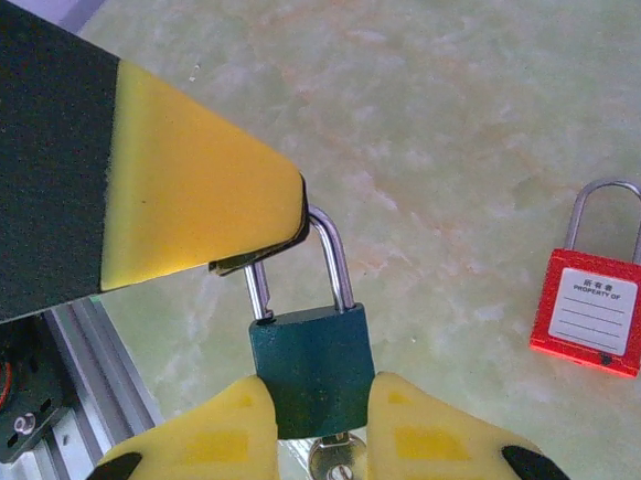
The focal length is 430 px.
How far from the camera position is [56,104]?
0.201ft

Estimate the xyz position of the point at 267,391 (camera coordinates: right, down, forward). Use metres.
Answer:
(-0.010, 0.029, 0.082)

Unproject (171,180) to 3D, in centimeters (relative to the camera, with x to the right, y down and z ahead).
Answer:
(-2.4, -0.9, 6.8)

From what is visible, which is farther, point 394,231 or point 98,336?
point 98,336

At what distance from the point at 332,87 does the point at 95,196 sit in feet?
0.82

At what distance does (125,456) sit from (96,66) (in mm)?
58

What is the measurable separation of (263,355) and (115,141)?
4.8 centimetres

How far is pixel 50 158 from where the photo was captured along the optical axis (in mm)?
61

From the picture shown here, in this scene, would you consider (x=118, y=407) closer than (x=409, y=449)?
No

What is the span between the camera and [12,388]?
1.020ft

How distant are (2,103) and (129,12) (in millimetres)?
439

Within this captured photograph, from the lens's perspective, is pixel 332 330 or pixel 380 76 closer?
pixel 332 330

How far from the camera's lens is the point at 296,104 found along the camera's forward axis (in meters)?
0.30

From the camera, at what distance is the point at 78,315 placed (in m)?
0.32

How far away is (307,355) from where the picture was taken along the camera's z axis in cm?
8.4

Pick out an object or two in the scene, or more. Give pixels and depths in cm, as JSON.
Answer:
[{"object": "green marbled table", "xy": [453, 102], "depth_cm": 25.2}, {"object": "pale label", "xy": [597, 306], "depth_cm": 17.8}, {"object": "dark green metal padlock", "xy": [310, 350], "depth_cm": 8.4}]

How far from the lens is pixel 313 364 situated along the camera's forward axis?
0.275 feet

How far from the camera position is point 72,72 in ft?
0.20
